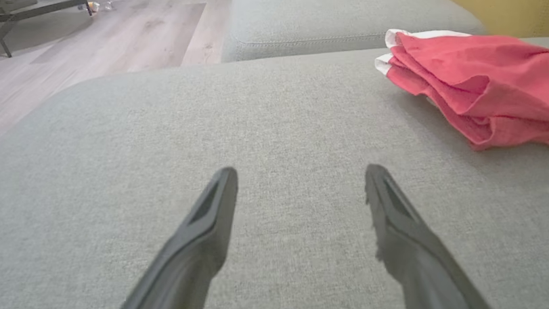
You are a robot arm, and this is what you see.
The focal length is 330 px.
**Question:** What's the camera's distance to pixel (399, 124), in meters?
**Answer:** 0.288 meters

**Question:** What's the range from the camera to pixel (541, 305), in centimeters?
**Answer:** 16.8 centimeters

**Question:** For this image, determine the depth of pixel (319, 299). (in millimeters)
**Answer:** 184 millimeters

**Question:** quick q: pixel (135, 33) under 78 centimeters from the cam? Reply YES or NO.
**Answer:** NO

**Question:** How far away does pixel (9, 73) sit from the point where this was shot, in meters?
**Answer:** 1.491 meters

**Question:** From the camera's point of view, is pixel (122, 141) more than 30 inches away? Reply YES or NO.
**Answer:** NO

